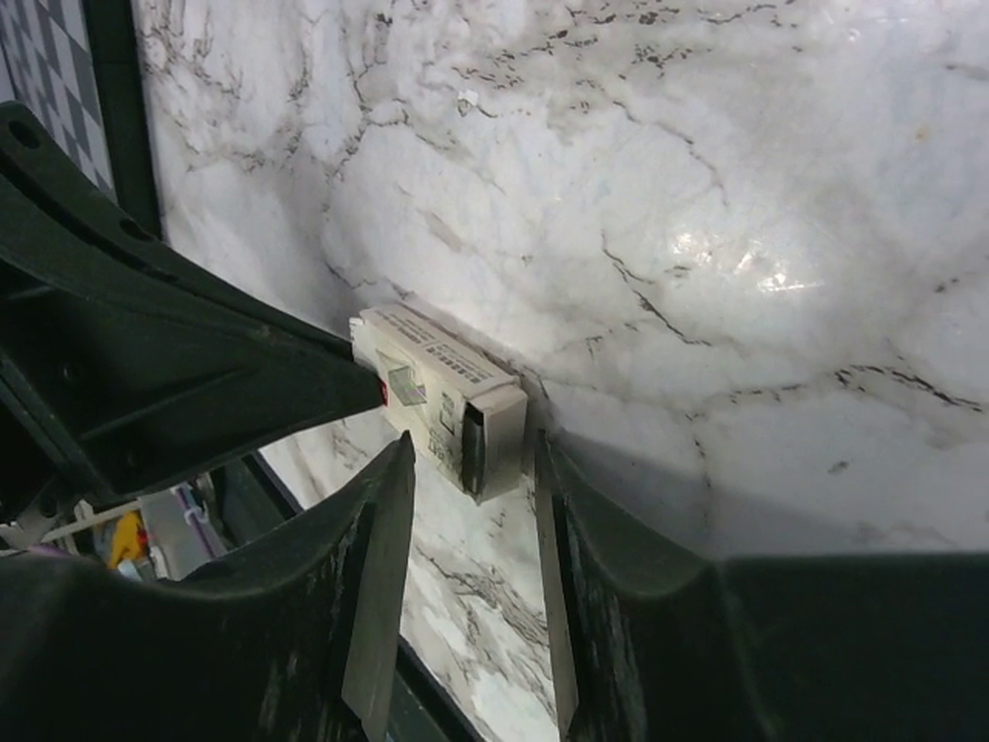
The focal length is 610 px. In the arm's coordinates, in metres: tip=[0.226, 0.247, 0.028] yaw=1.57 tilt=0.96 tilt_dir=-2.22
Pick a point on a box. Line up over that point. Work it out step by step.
Box: pixel (461, 405)
Spot straight below the gripper: (473, 454)
Offset right in the picture ≈ -0.002 m
Offset up in the picture ≈ 0.013 m
Picture right, in the arm's axes = (cos(yaw), sin(yaw)) = (cos(1.57), sin(1.57)) = (0.001, 1.000)
Picture up, in the arm's axes = (-sin(yaw), cos(yaw)) = (-1.000, 0.001)
Move = offset right · picture right + offset up · picture up = -0.002 · (0.001, 1.000) + 0.013 · (-1.000, 0.001) = (-0.013, -0.002) m
Target = tip + move = (0.226, 0.247) + (-0.013, -0.002) = (0.213, 0.245) m
Length of the move = √((-0.013)² + (-0.002)²) = 0.013 m
Already lined up (within 0.02 m)? 0.013 < 0.02, so yes
